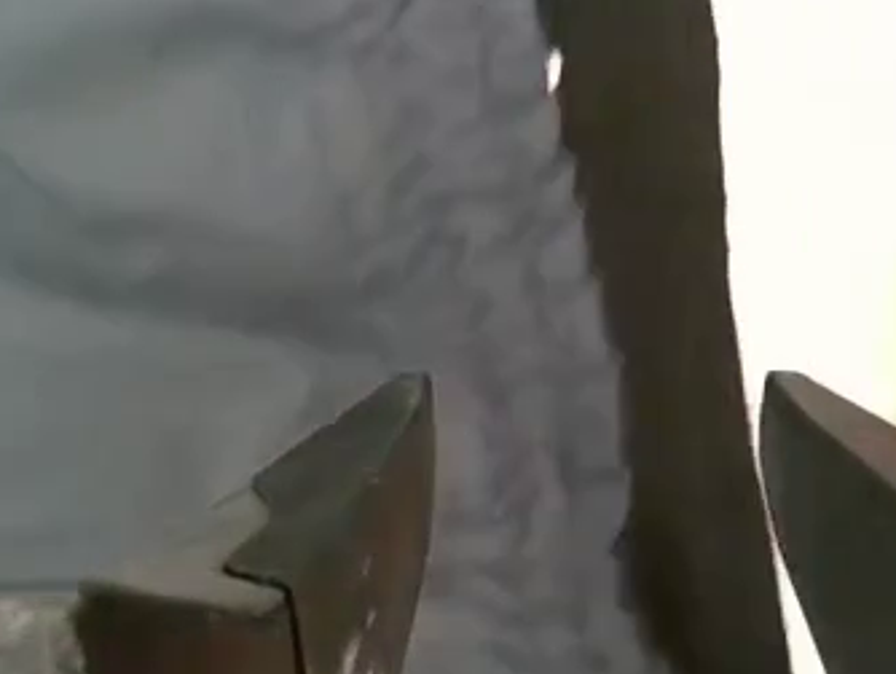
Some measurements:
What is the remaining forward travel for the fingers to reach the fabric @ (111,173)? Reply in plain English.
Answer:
The fabric is 8.6 centimetres ahead.
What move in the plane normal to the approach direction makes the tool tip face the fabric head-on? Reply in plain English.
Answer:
The offset is 9.7 centimetres to the left and 0.9 centimetres up.
